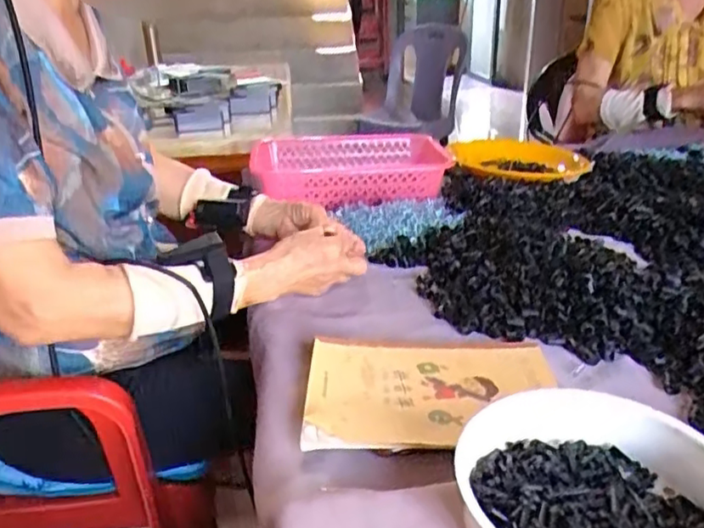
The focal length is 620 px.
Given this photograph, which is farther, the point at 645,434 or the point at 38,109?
the point at 38,109

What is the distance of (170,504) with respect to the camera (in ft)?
2.259

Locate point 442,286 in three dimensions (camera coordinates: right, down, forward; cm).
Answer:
(9.9, 2.5, 67.6)

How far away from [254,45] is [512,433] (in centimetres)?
188.2

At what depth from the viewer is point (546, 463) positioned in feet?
1.347

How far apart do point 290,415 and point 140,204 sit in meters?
0.311

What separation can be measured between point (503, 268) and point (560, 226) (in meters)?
0.210

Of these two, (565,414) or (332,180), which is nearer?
(565,414)

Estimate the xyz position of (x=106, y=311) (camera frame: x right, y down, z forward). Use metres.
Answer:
(-0.209, 0.040, 0.528)

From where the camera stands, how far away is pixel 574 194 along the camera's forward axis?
0.913 m

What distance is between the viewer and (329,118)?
8.148 ft

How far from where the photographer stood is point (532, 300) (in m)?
0.620

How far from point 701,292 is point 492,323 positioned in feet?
0.691

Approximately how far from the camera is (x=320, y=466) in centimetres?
44.2

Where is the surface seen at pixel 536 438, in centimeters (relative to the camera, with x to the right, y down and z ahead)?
(12.8, 12.1, 43.1)

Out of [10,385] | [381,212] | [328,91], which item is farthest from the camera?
[328,91]

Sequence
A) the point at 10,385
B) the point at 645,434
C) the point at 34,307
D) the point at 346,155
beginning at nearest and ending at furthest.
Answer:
the point at 645,434 < the point at 34,307 < the point at 10,385 < the point at 346,155

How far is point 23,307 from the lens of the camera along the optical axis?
0.500 metres

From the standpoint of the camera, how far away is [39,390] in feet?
1.824

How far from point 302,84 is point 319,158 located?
4.891ft

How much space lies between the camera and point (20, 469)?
683mm

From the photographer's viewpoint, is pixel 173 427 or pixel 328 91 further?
pixel 328 91
